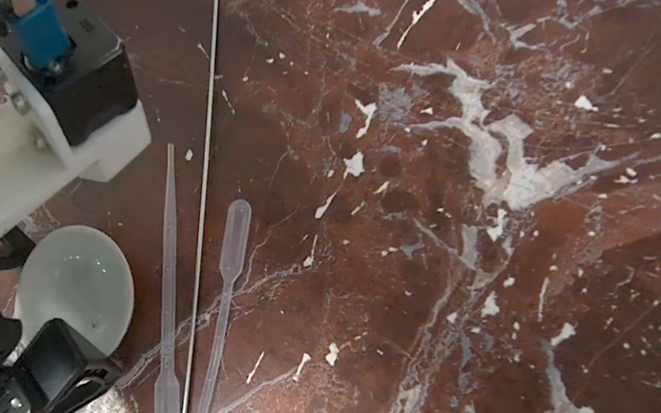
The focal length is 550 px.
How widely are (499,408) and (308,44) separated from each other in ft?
0.585

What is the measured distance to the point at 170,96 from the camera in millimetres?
291

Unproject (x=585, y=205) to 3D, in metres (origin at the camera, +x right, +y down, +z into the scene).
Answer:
(0.100, 0.002, 0.248)

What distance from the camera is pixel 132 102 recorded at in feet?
0.625

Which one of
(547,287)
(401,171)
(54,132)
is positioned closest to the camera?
(54,132)

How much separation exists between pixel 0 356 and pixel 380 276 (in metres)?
0.156

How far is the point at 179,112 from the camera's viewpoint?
0.287 metres

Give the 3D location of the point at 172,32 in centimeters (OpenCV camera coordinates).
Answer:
(-8.6, -8.6, 30.1)

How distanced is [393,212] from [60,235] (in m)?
0.170

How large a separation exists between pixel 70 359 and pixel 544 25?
23.5 cm

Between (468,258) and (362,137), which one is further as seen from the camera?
(362,137)

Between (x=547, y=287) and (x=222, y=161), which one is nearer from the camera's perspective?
(x=547, y=287)

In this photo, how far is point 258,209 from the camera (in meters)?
0.268

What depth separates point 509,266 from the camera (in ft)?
0.805

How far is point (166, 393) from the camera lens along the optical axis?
9.78 inches

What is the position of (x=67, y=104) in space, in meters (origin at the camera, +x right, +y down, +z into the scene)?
(-0.084, -0.030, 0.170)

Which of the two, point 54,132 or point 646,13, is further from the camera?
point 646,13

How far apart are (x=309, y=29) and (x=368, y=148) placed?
0.066m

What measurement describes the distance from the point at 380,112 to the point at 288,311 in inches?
3.75

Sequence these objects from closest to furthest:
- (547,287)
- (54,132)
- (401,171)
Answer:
1. (54,132)
2. (547,287)
3. (401,171)

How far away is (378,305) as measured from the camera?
0.248m

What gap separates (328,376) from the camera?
24.2 centimetres

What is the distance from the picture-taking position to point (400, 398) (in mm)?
236
